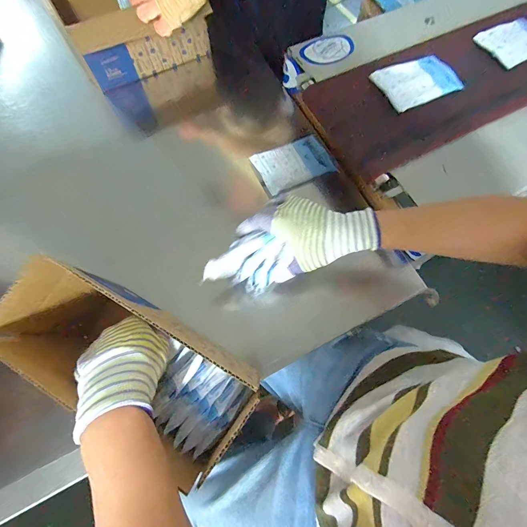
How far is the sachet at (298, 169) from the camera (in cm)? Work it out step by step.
Opposite edges: (260, 177), (327, 151)
True size ≈ 12.6 cm
Size in the image = √((327 - 260)² + (177 - 151)²) = 72 px
Focal length ≈ 300 px
Distance = focal length · true size / size in the image = 300 · 12.6 / 72 = 52.5 cm
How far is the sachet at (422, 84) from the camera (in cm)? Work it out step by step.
Opposite edges: (369, 76), (464, 87)
True size ≈ 15.5 cm
Size in the image = √((464 - 369)² + (87 - 76)²) = 96 px
Distance = focal length · true size / size in the image = 300 · 15.5 / 96 = 48.4 cm
